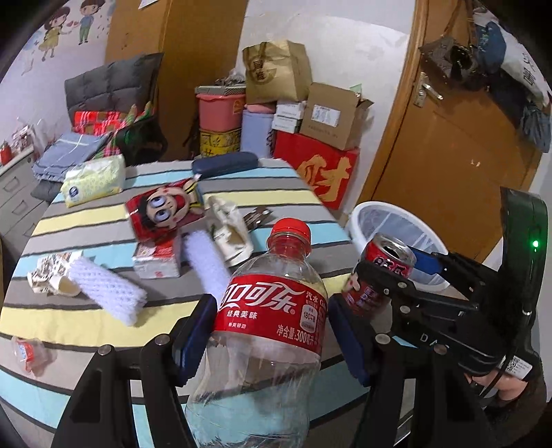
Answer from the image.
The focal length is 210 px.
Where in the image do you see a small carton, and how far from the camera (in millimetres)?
(x=157, y=262), 197 mm
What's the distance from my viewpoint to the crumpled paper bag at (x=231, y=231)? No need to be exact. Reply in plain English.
Maybe 239 mm.
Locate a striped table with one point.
(x=104, y=224)
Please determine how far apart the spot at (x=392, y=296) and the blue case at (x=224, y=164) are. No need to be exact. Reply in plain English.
approx 383 mm
